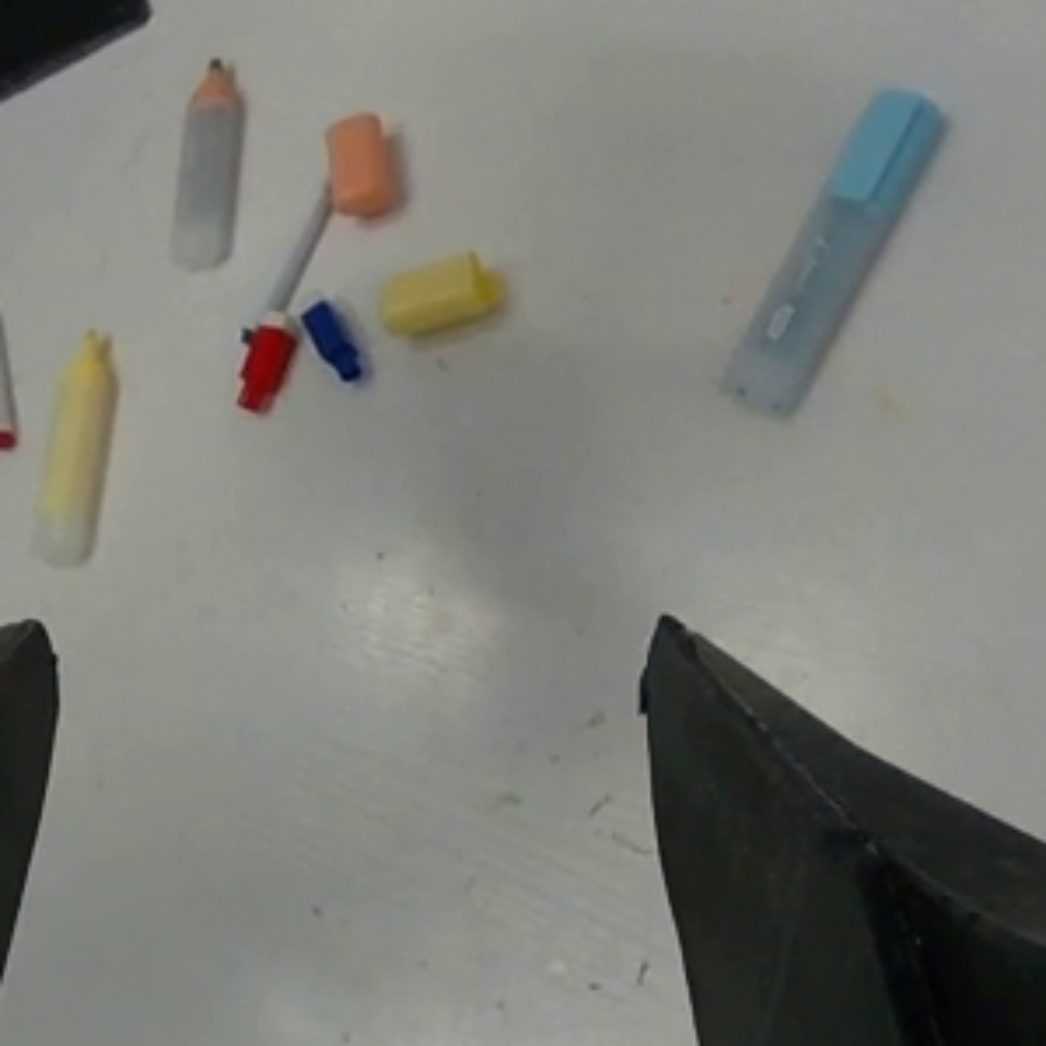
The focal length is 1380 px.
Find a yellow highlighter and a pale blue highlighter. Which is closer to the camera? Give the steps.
Yellow highlighter: pixel (78, 435), depth: about 58.9 cm
Pale blue highlighter: pixel (897, 138), depth: about 44.8 cm
Comparison: 44.8 < 58.9
Closer to the camera: pale blue highlighter
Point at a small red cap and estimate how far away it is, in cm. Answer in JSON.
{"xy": [274, 341], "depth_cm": 54.7}
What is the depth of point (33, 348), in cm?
62.4
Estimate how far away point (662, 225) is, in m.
0.49
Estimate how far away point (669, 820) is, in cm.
13.4
